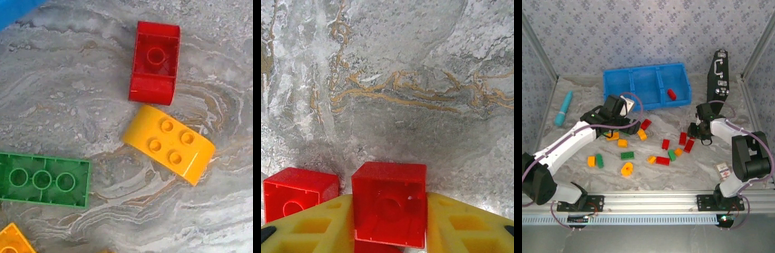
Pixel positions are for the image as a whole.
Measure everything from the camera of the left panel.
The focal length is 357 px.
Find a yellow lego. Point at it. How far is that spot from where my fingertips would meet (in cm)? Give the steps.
Where the fingertips would meet: at (112, 237), depth ≈ 9.3 cm
Yellow lego: at (169, 145), depth ≈ 24.5 cm
Forward = object depth − fingertip depth = 24.5 − 9.3 = 15.2 cm
Right of the fingertips ≈ 4.1 cm
Down from the fingertips ≈ -0.6 cm
Distance = √(forward² + right² + down²) = √(15.2² + 4.1² + (-0.6)²) = 15.8 cm
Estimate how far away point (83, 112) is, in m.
0.270
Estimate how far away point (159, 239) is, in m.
0.251
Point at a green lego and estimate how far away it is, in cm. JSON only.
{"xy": [40, 178], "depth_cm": 24.5}
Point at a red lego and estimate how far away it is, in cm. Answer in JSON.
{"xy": [155, 61], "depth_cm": 26.2}
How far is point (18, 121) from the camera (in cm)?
27.0
